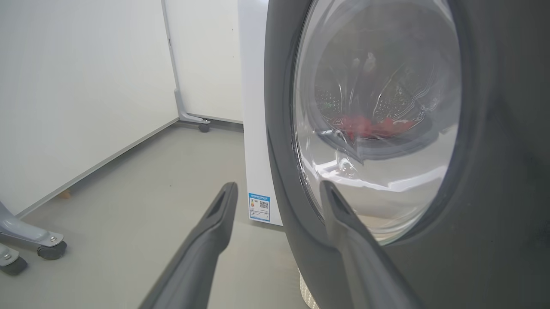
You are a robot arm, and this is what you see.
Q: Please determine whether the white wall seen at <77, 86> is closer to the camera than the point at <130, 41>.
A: yes
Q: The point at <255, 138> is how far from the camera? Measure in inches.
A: 18.4 in
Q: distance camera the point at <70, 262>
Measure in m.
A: 0.498 m
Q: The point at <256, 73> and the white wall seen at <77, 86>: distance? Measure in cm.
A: 64.1 cm
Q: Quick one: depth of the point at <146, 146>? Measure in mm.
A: 991 mm
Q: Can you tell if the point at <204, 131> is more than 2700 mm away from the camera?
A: no
